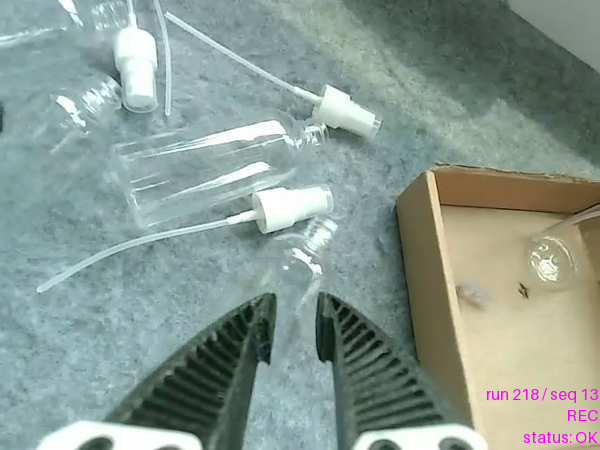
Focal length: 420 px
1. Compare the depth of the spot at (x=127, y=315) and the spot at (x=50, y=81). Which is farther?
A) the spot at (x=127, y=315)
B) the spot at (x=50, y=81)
B) the spot at (x=50, y=81)
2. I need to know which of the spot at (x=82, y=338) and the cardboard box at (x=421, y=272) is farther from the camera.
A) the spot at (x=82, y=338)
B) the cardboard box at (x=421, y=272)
B) the cardboard box at (x=421, y=272)
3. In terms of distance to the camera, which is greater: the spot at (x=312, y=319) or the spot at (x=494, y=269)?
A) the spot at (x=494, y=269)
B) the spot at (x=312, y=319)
A) the spot at (x=494, y=269)
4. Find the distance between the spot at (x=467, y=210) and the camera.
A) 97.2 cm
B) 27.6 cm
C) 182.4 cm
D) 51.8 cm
B) 27.6 cm
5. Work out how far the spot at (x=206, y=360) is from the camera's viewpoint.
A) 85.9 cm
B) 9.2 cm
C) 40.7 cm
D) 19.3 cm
B) 9.2 cm
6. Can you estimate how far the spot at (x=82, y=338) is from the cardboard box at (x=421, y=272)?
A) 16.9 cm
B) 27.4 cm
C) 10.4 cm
A) 16.9 cm
